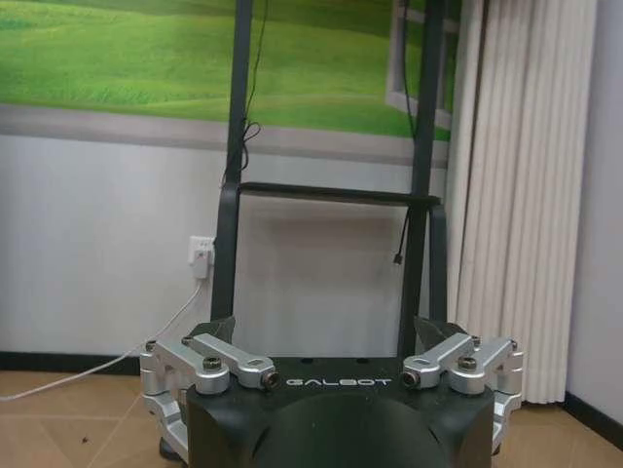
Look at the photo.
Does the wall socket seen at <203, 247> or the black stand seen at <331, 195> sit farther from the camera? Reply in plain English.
I think the wall socket.
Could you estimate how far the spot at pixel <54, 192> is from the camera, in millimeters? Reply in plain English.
It's about 1077mm away.
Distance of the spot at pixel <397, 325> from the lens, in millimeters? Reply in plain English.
It's roughly 1197mm from the lens.
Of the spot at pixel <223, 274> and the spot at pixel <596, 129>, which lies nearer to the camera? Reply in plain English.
The spot at pixel <223, 274>, I think.
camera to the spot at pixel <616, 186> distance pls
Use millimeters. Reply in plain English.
Roughly 978mm from the viewpoint.
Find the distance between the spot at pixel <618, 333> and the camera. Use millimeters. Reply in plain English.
It's roughly 962mm from the lens.
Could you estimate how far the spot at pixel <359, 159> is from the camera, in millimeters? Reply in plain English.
1141mm, roughly.
